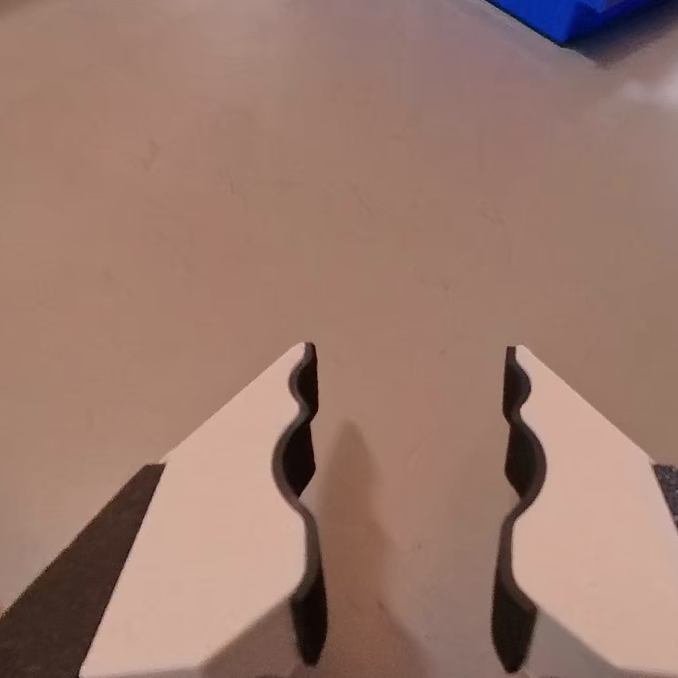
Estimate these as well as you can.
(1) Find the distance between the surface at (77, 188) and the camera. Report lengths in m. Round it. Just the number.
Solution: 0.25
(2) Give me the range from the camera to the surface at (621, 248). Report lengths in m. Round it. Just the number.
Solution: 0.23
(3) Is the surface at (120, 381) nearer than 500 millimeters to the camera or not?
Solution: Yep
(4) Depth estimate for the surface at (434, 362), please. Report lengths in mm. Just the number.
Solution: 198
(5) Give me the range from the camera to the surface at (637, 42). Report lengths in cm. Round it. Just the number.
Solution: 34
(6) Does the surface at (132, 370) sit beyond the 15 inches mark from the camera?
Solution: Nope
